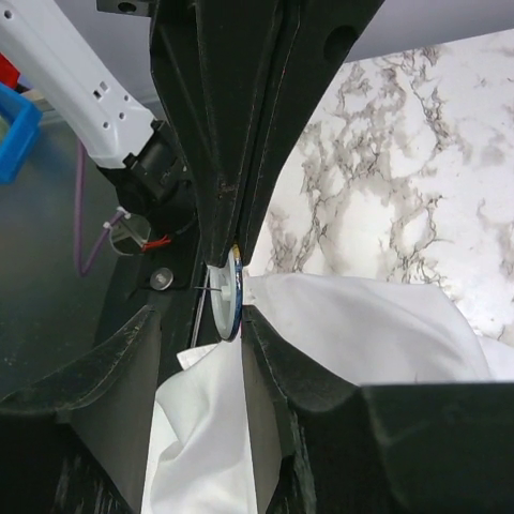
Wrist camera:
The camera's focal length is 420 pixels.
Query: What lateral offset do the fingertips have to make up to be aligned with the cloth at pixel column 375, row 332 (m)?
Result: right by 0.114 metres
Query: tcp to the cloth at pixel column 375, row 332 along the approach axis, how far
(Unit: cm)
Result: approx. 6.3 centimetres
